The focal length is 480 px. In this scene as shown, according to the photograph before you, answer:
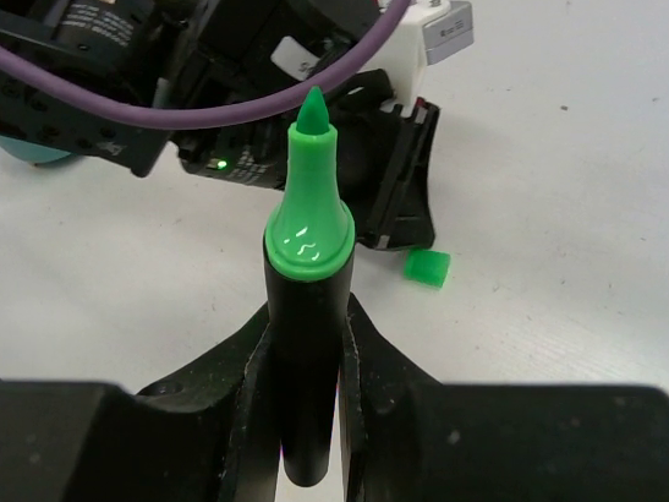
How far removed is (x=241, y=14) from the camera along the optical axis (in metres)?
0.19

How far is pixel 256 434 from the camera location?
76 millimetres

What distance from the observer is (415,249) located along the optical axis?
0.38 metres

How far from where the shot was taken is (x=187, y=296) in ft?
1.36

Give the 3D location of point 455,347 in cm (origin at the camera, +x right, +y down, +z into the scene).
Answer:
(8.5, 6.7, 33.7)

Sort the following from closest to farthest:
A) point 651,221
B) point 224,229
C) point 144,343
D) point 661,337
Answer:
1. point 661,337
2. point 651,221
3. point 144,343
4. point 224,229

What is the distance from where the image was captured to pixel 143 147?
21.7 centimetres

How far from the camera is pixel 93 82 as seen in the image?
0.641ft

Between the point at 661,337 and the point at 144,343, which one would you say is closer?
the point at 661,337

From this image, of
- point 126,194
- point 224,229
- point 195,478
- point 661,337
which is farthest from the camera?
point 126,194

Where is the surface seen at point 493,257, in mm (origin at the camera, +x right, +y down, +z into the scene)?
(122, 5, 367)

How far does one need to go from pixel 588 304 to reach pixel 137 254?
0.39 m

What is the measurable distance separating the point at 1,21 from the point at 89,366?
29.8 centimetres

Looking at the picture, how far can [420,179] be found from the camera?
325mm

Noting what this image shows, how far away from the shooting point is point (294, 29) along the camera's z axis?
19.3 centimetres

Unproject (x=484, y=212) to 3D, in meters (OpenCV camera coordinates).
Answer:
(0.123, -0.031, 0.391)

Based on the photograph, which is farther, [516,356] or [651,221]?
[651,221]

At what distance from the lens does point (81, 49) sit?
19.0 cm

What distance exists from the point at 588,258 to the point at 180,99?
0.977 feet

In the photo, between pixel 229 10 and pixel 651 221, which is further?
pixel 651 221

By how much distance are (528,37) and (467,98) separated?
0.11 meters

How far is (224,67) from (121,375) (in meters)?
0.28

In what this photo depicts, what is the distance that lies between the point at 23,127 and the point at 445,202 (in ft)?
1.00
